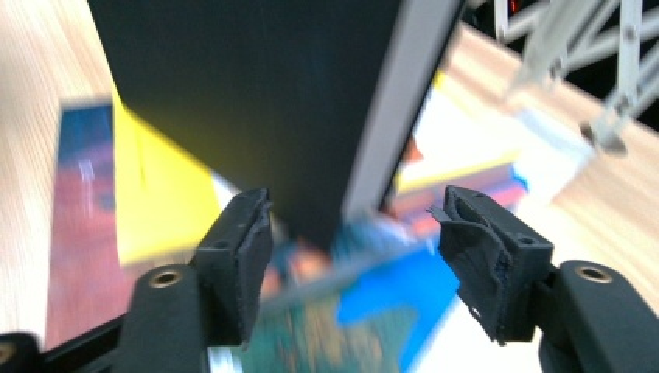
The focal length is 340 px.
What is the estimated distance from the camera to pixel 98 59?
31.5cm

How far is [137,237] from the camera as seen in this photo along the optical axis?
0.14m

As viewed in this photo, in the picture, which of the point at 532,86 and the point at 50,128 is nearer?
the point at 50,128

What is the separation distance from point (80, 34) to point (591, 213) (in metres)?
0.51

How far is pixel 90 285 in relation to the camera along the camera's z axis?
0.421 ft

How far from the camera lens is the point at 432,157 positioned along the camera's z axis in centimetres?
20.5

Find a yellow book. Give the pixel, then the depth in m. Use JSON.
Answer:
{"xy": [157, 204], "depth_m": 0.150}

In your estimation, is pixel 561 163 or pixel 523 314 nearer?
pixel 523 314

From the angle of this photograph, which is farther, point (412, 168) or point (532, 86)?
point (532, 86)

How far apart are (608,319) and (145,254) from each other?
14.4cm

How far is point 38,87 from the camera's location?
27.5cm

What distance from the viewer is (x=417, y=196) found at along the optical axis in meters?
0.19

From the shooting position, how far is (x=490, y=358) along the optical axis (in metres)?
0.19

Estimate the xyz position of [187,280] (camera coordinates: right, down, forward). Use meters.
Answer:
(-0.026, 0.018, 0.063)

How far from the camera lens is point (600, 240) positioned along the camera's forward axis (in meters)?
0.27

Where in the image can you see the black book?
(251, 94)

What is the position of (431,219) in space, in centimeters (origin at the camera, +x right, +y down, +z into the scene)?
(5.4, 1.8, 17.8)

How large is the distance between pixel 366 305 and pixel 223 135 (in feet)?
0.34

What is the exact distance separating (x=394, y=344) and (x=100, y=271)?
127mm
